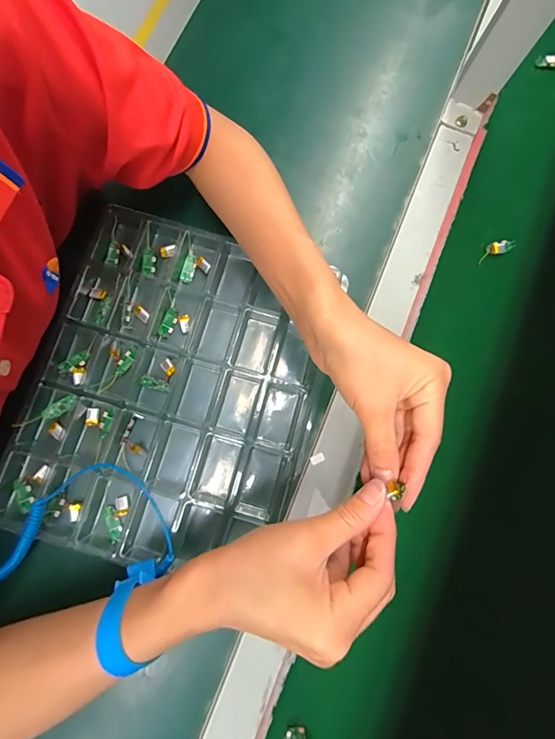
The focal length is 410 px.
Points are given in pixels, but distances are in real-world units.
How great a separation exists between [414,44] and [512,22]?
133 millimetres

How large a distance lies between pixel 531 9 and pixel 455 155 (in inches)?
4.97

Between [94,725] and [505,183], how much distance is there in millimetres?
702

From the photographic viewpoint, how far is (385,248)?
16.23 inches

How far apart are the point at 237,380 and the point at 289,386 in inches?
1.91

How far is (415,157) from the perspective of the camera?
0.424m

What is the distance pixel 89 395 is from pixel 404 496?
26.4 centimetres

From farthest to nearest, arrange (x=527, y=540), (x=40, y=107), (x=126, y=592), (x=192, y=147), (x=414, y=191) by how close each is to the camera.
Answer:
(x=527, y=540) > (x=414, y=191) > (x=192, y=147) > (x=126, y=592) > (x=40, y=107)

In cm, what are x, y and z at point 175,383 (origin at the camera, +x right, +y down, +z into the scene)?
(-9.4, 1.1, 37.8)

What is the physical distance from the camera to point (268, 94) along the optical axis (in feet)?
1.404

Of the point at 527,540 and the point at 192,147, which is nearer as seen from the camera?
the point at 192,147

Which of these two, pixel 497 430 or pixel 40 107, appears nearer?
pixel 40 107

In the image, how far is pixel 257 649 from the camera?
0.355 m

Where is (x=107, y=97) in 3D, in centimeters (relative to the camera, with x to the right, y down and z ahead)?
(-11.0, -17.6, 25.1)

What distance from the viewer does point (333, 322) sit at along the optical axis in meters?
0.258

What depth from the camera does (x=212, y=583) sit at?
0.234m

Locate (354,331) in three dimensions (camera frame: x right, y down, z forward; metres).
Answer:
(0.048, -0.025, 0.256)

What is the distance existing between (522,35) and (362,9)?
0.633 ft

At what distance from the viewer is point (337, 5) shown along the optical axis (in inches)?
17.51

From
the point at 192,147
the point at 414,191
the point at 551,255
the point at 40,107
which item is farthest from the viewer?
the point at 551,255

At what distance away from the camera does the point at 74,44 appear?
22.6 centimetres

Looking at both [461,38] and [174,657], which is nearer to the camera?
[174,657]

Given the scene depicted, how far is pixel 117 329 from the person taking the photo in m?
0.373
